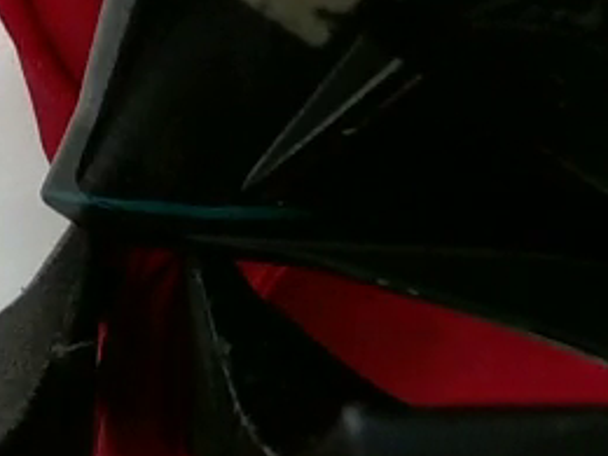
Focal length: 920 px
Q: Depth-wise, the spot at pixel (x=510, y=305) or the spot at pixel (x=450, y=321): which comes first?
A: spot at pixel (x=510, y=305)
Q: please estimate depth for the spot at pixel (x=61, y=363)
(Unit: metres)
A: 0.103
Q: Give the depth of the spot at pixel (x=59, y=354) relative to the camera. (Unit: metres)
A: 0.101
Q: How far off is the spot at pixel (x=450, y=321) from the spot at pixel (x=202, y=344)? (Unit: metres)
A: 0.057
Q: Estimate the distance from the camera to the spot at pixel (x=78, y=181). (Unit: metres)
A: 0.114
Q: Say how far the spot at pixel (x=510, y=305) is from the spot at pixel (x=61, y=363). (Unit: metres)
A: 0.049
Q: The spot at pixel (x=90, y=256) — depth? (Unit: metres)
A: 0.127
